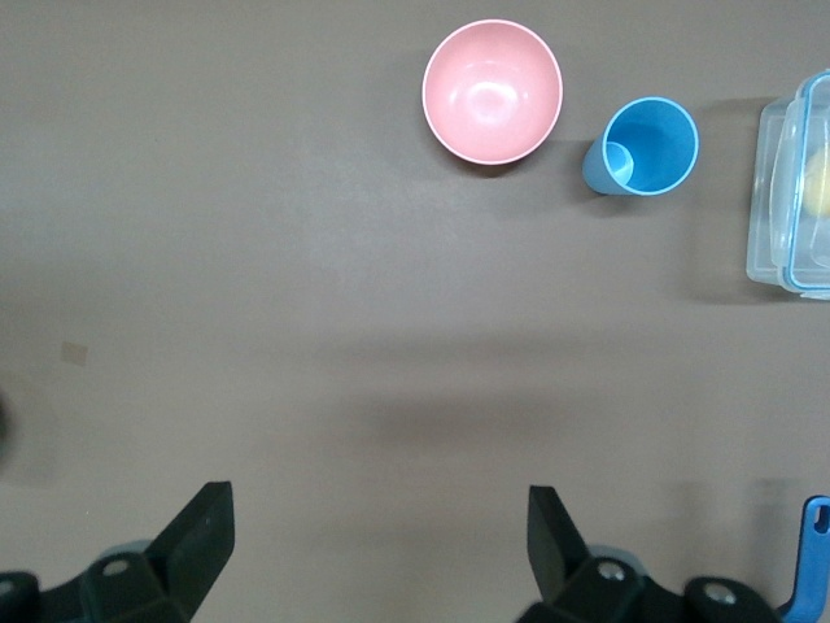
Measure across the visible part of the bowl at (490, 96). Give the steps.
Physical size ≈ 13.6 cm
Opposite edges: (423, 92), (562, 92)
Size in the image = 562 - 423 = 139 px
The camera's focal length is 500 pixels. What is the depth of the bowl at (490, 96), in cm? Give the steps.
Distance = focal length × physical size / size in the image = 500 × 13.6 / 139 = 48.9 cm
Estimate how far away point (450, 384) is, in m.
0.57
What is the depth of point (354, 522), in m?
0.59
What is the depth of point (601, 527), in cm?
58.4
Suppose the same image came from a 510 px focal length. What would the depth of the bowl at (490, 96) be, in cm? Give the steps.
Distance = focal length × physical size / size in the image = 510 × 13.6 / 139 = 49.9 cm
